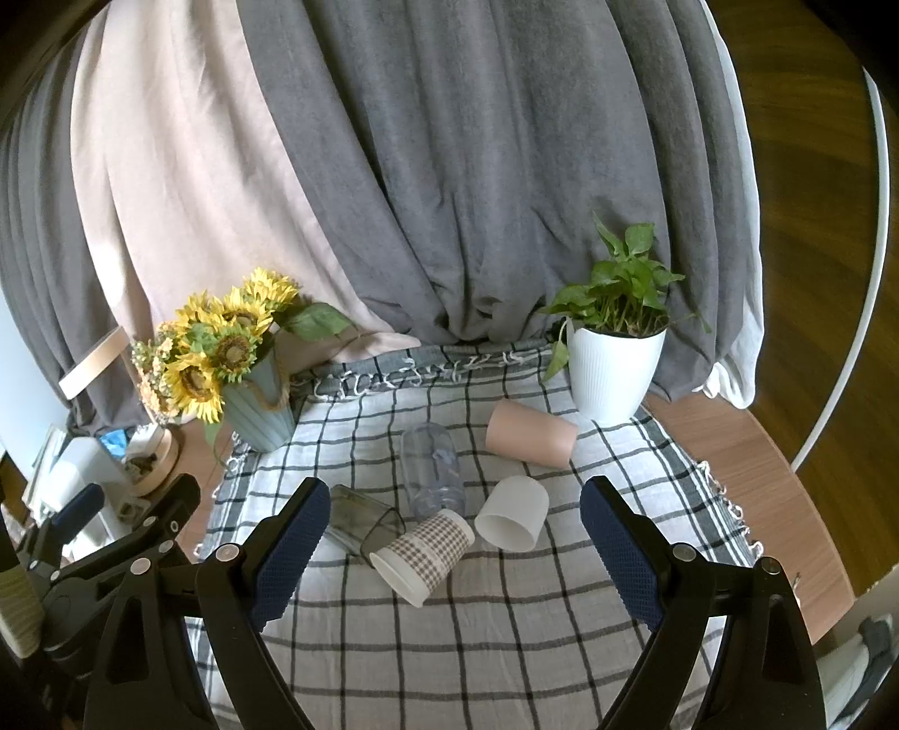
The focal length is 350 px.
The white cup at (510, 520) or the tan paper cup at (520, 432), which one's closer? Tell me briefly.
The white cup, it seems.
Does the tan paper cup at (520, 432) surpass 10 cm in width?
no
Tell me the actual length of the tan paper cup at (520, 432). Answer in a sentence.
It measures roughly 10.5 cm.
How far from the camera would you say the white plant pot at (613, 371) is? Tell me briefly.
39.6 cm, roughly.
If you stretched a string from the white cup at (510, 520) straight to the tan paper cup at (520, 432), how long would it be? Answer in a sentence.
I'd say 11.9 cm.
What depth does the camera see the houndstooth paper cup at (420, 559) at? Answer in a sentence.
The camera is 28.4 cm from the houndstooth paper cup at (420, 559).
